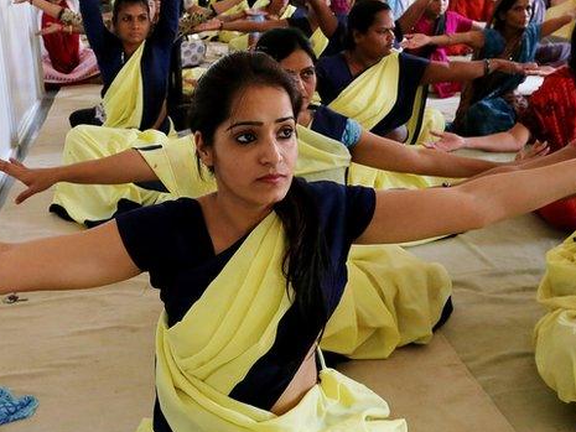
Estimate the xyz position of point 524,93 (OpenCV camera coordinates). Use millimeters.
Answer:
(1718, -891, 5263)

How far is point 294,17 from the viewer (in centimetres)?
534

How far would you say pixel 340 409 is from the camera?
4.73 feet

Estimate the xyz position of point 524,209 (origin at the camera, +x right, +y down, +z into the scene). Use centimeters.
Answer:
(46, -1, 141)

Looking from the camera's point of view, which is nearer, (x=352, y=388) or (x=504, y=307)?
(x=352, y=388)

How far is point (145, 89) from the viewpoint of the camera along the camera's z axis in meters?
3.42

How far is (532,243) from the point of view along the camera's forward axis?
3.03 metres

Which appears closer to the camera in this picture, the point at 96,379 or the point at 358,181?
the point at 96,379

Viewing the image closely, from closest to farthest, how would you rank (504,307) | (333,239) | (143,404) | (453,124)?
1. (333,239)
2. (143,404)
3. (504,307)
4. (453,124)

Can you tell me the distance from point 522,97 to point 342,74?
1746 millimetres

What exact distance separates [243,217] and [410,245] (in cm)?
182

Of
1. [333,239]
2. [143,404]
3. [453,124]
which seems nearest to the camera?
[333,239]

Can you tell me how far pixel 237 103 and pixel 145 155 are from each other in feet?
2.92

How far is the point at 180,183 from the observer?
208cm

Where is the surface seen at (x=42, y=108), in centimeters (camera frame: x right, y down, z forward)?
(-187, -83, 564)

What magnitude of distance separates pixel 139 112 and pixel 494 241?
5.66 feet

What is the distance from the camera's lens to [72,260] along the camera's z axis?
4.08ft

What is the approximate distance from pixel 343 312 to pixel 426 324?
1.02 feet

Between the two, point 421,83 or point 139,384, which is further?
point 421,83

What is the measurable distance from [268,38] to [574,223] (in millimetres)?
1528

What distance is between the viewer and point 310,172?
2210 mm

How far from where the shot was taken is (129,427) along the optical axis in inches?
75.9

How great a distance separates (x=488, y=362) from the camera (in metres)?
2.18
